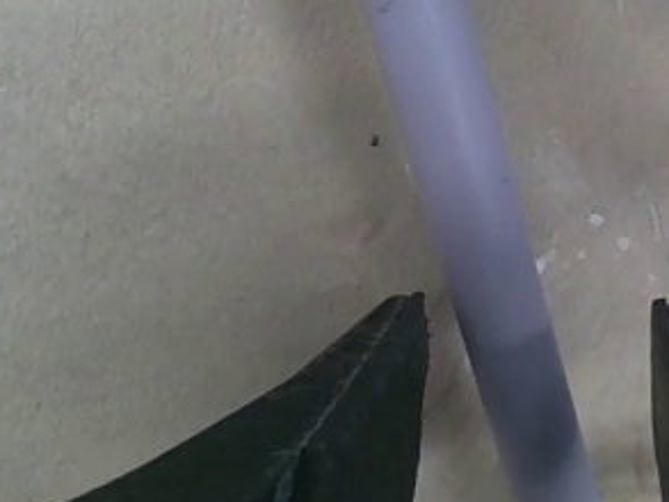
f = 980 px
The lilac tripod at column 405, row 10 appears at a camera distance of 0.123 m.
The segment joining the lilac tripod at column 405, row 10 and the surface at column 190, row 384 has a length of 0.070 m.
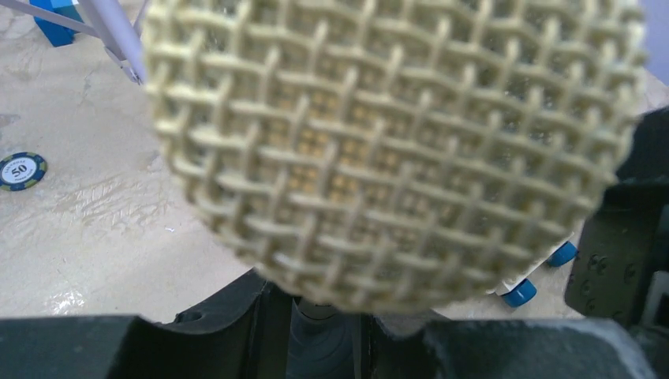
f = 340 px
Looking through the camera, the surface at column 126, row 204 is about 0.302 m away.
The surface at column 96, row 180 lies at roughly 0.310 m from the camera.
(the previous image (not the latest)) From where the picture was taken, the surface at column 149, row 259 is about 0.155 m away.
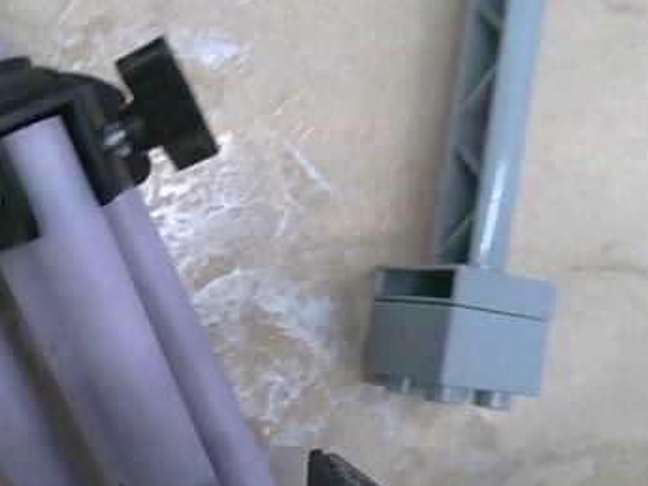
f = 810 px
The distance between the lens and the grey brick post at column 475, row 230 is 0.213 m.
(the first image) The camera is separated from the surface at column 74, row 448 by 0.160 m.
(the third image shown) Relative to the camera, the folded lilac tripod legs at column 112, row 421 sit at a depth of 0.138 m.
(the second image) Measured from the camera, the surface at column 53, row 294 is 0.263 m away.
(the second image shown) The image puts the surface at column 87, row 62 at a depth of 0.370 m.
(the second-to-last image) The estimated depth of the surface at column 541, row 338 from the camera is 0.033 m.
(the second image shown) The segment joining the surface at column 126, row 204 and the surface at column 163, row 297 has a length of 0.094 m.
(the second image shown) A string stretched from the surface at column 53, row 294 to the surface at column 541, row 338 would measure 0.342 m.
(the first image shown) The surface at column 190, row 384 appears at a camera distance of 0.162 m.
